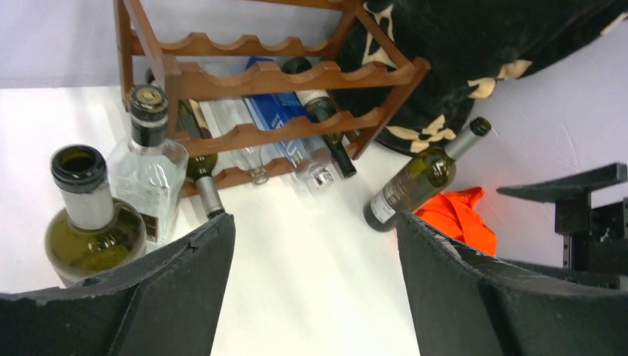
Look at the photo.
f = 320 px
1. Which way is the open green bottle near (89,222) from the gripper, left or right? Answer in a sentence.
With the gripper as reference, the open green bottle near (89,222) sits to the left.
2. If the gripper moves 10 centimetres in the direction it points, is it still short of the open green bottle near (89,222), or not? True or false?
false
